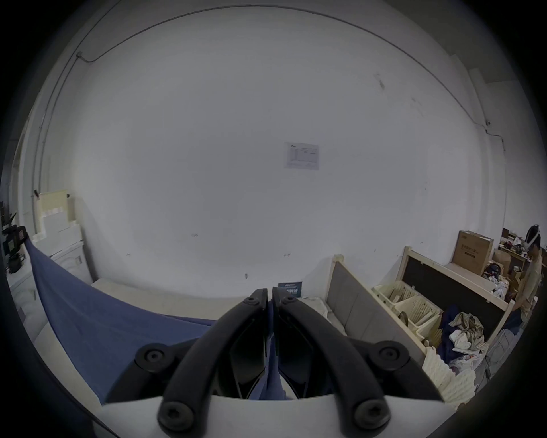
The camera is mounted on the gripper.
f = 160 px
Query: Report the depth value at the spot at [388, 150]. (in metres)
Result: 0.985 m
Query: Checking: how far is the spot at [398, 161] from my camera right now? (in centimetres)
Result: 101.0 cm
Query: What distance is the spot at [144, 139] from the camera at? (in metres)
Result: 0.798 m
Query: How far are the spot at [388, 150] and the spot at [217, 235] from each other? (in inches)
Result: 55.4 in
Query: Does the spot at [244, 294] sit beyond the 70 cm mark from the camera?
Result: yes
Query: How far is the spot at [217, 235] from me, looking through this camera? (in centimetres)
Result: 98.2 cm
